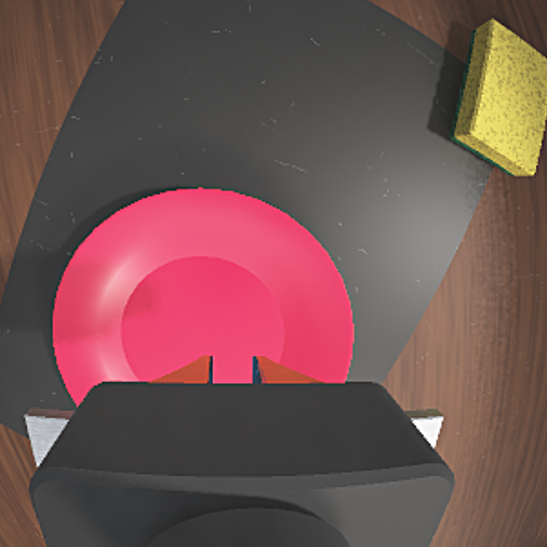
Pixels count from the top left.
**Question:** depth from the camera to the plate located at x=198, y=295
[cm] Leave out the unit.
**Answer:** 24.8

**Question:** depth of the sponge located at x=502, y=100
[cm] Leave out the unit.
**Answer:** 22.0

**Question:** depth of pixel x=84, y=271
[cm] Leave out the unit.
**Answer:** 22.1

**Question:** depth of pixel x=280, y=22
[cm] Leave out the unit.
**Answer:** 22.5

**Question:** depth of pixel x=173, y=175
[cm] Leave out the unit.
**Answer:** 23.7

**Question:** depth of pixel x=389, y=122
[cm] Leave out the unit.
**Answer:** 24.5

